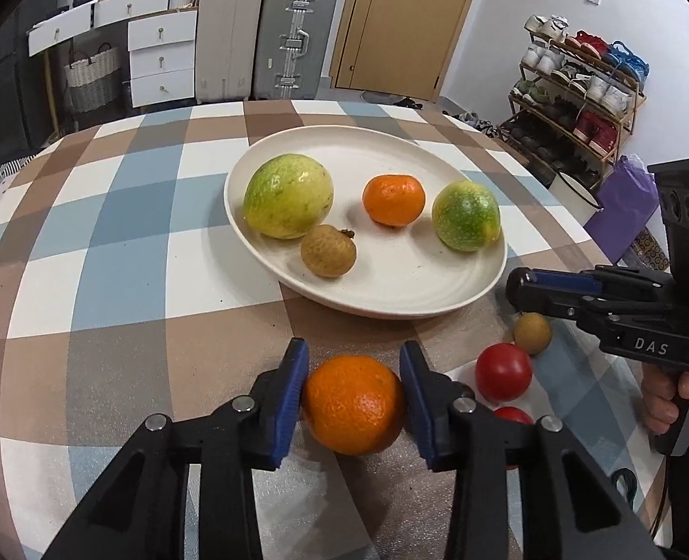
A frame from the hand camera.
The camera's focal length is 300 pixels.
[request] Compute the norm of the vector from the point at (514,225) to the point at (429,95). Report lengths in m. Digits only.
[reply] 2.667
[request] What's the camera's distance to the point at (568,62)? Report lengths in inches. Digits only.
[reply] 39.3
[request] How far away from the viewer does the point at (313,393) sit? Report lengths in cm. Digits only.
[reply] 10.0
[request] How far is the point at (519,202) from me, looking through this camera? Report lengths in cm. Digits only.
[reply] 34.1
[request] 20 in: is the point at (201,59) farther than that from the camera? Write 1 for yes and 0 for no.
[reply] 1
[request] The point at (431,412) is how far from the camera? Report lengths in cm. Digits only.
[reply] 7.6
